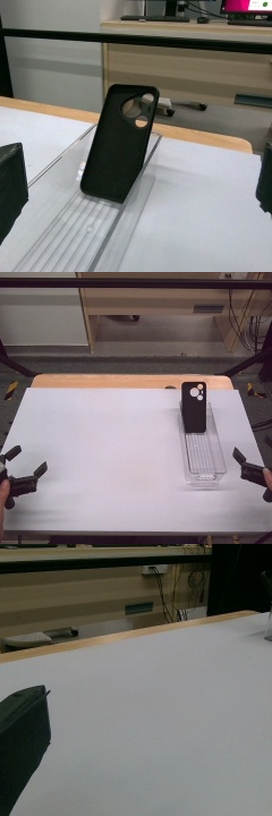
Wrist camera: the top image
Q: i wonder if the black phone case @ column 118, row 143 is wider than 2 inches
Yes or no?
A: Yes
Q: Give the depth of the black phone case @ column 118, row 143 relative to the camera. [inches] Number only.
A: 13.4
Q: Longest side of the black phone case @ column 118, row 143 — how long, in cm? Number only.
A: 16.5
